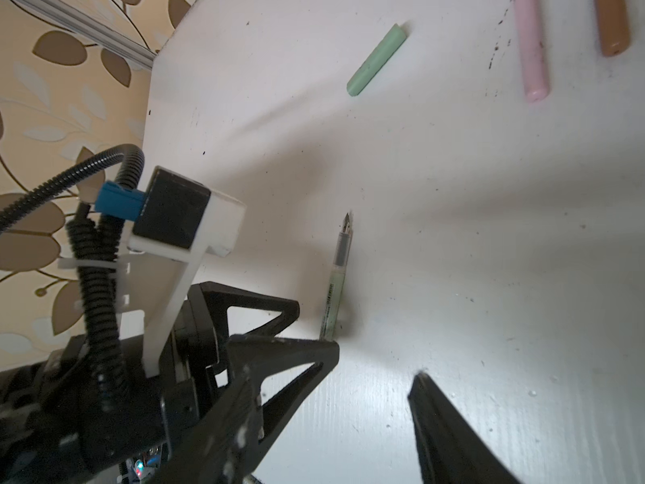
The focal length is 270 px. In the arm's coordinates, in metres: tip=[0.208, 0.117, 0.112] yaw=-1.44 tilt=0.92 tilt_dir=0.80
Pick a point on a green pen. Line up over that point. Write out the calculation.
Green pen: pixel (345, 236)
Where the gripper would land: (432, 347)
Gap right in the picture: about -0.065 m
Gap up in the picture: about 0.077 m
Picture right, in the arm's axes = (cos(yaw), sin(yaw)) = (cos(-1.44), sin(-1.44)) = (0.130, -0.991)
Picture up, in the arm's axes = (-sin(yaw), cos(yaw)) = (0.991, 0.130)
Move = gap right * picture right + gap up * picture up = -0.065 * (0.130, -0.991) + 0.077 * (0.991, 0.130) = (0.068, 0.074) m
Target = tip + move = (0.208, 0.117) + (0.068, 0.074) = (0.276, 0.191) m
Length of the move = sqrt(0.068^2 + 0.074^2) = 0.100 m
Already lined up (within 0.02 m)? 0.100 >= 0.02, so no
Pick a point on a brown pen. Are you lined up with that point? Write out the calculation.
Brown pen: pixel (619, 42)
Where the gripper would land: (432, 347)
Gap right in the picture: about 0.105 m
Gap up in the picture: about 0.141 m
Picture right, in the arm's axes = (cos(yaw), sin(yaw)) = (cos(-1.44), sin(-1.44)) = (0.130, -0.991)
Picture up, in the arm's axes = (-sin(yaw), cos(yaw)) = (0.991, 0.130)
Move = gap right * picture right + gap up * picture up = 0.105 * (0.130, -0.991) + 0.141 * (0.991, 0.130) = (0.153, -0.086) m
Target = tip + move = (0.208, 0.117) + (0.153, -0.086) = (0.361, 0.031) m
Length of the move = sqrt(0.153^2 + (-0.086)^2) = 0.176 m
Lined up (within 0.02 m)? 0.176 >= 0.02, so no
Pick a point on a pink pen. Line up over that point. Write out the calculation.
Pink pen: pixel (530, 51)
Where the gripper would land: (432, 347)
Gap right in the picture: about 0.072 m
Gap up in the picture: about 0.159 m
Picture right, in the arm's axes = (cos(yaw), sin(yaw)) = (cos(-1.44), sin(-1.44)) = (0.130, -0.991)
Picture up, in the arm's axes = (-sin(yaw), cos(yaw)) = (0.991, 0.130)
Move = gap right * picture right + gap up * picture up = 0.072 * (0.130, -0.991) + 0.159 * (0.991, 0.130) = (0.167, -0.051) m
Target = tip + move = (0.208, 0.117) + (0.167, -0.051) = (0.375, 0.066) m
Length of the move = sqrt(0.167^2 + (-0.051)^2) = 0.175 m
Already lined up (within 0.02 m)? 0.175 >= 0.02, so no
